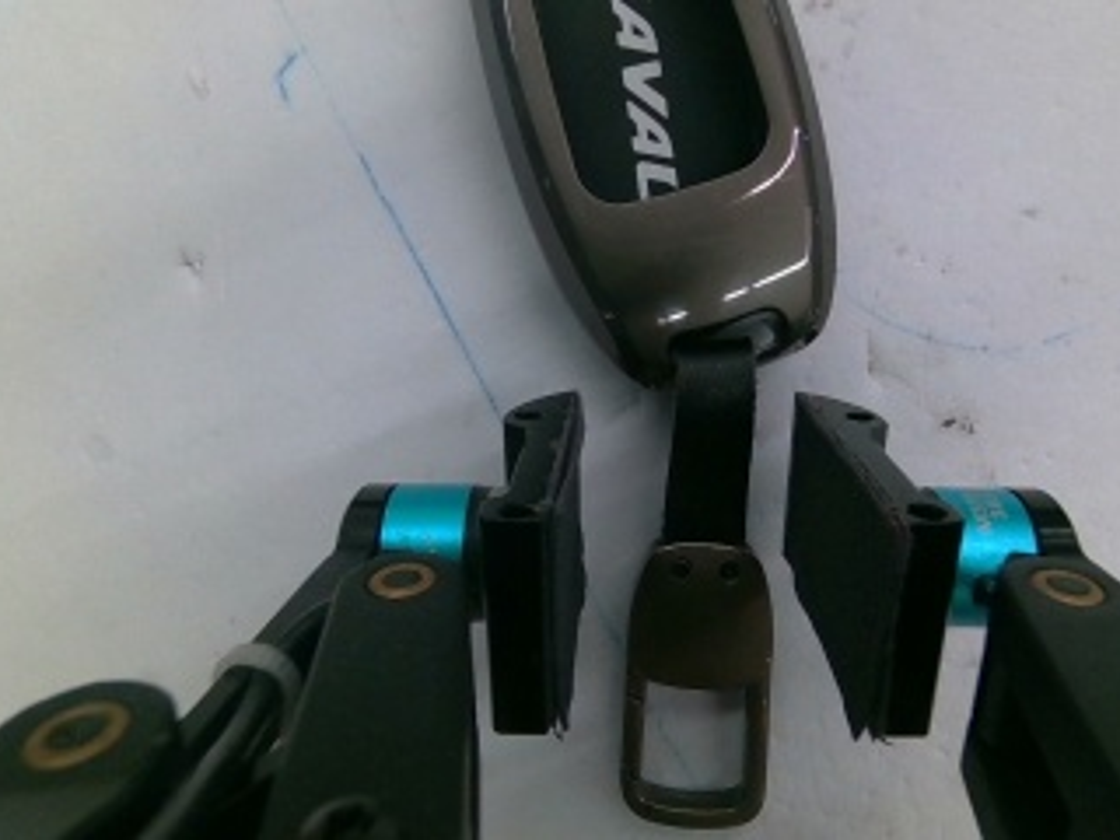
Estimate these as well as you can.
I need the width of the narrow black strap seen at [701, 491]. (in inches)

About 0.4 inches across.

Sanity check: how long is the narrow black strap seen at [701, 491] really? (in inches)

1.1 inches, roughly.

